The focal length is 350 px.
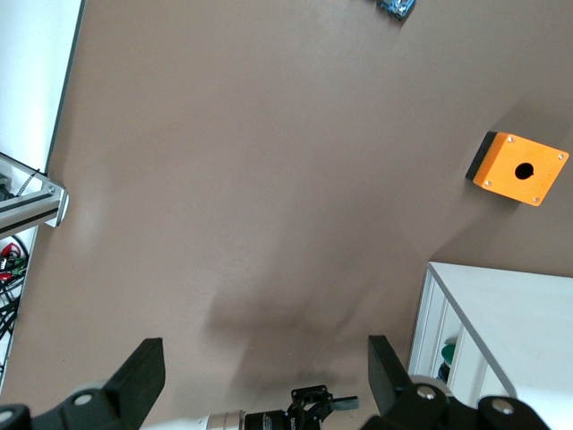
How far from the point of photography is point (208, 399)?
697 millimetres

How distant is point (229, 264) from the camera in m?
0.595

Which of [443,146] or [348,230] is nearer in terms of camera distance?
[443,146]

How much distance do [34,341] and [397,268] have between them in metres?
0.737

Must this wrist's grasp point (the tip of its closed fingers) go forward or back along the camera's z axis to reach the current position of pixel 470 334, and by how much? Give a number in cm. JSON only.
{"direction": "forward", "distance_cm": 20.6}

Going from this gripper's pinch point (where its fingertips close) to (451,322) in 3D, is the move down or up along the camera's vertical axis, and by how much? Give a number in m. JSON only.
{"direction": "down", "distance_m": 0.085}

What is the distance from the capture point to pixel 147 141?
1.795 feet

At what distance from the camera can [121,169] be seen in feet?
1.860

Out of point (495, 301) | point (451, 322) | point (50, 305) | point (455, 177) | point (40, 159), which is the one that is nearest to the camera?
point (495, 301)

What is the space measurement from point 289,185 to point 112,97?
0.307 meters

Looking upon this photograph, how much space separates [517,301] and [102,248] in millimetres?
651

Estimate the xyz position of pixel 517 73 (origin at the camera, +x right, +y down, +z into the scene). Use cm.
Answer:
(30.1, -18.9, 45.2)

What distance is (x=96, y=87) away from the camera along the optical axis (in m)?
0.530

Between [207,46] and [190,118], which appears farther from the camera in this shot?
[190,118]

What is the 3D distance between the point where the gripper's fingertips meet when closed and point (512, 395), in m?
0.245

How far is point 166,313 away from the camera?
643mm

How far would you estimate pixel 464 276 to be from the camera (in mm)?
494

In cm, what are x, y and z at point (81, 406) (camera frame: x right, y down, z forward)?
(-6.0, 5.5, 10.0)

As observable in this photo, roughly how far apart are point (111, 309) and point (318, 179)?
0.467m

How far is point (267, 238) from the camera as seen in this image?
0.571m

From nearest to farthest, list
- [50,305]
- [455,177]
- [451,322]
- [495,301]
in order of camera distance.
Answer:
[495,301] → [451,322] → [455,177] → [50,305]

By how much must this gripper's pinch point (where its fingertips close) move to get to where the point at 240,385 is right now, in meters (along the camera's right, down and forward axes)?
(-0.083, 0.271, 0.511)

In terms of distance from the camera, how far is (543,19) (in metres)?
0.431

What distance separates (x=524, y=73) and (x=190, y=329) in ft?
2.182

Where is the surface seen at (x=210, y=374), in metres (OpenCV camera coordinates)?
(-0.152, 0.308, 0.675)

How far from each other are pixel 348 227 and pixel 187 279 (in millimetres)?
298
